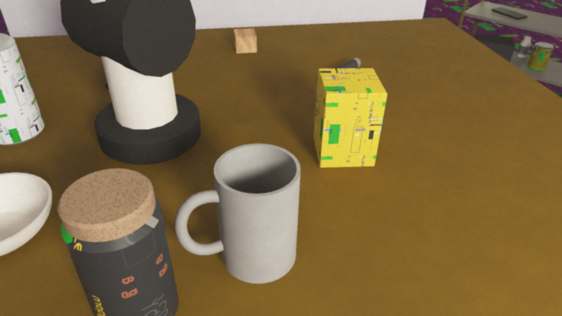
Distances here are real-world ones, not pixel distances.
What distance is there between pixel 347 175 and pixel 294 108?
0.164 metres

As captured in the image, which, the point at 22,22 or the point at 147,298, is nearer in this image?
the point at 147,298

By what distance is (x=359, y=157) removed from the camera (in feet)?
1.660

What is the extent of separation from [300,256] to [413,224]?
0.125 meters

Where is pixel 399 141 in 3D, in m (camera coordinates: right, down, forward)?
(0.153, -0.021, 0.561)

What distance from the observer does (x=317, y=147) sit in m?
0.532

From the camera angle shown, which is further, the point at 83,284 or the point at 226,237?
the point at 226,237

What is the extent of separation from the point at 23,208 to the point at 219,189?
0.783ft

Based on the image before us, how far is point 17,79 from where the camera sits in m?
0.506

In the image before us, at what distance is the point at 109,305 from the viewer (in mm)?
296

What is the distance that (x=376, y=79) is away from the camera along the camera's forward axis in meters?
0.484

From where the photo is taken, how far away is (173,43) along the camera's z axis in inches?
18.24

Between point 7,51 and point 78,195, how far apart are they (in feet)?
1.015

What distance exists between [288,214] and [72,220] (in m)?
0.156

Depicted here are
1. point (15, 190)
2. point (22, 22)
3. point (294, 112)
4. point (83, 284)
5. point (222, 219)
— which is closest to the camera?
point (83, 284)

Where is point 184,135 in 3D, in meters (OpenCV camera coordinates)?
(-0.115, -0.027, 0.513)

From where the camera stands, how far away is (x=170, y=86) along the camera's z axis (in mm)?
508

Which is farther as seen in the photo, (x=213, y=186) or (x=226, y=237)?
(x=213, y=186)

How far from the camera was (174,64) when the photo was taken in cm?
47.6

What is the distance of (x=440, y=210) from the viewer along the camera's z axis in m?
0.455

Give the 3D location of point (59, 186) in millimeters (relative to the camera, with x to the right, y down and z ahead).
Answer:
(-243, 31, 477)

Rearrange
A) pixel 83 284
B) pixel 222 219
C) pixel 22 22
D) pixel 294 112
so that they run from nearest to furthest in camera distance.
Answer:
1. pixel 83 284
2. pixel 222 219
3. pixel 294 112
4. pixel 22 22

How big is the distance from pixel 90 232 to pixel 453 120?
1.657 feet
